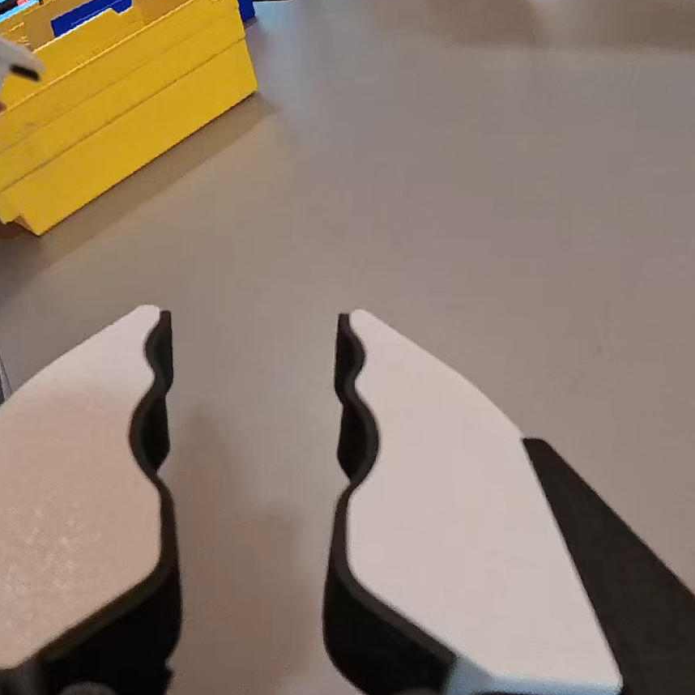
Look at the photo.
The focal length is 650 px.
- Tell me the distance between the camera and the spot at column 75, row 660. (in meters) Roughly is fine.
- In camera coordinates, the spot at column 75, row 660 has a depth of 0.06 m.
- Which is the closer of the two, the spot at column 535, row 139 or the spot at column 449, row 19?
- Of the two, the spot at column 535, row 139 and the spot at column 449, row 19, the one nearest the camera is the spot at column 535, row 139.
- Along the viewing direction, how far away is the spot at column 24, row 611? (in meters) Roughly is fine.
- From the look of it, the spot at column 24, row 611 is 0.06 m from the camera.
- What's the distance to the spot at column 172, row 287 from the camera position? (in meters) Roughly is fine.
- The spot at column 172, row 287 is at a depth of 0.40 m.
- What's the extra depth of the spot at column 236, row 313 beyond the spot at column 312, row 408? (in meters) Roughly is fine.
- The depth of the spot at column 236, row 313 minus the depth of the spot at column 312, row 408 comes out to 0.07 m.
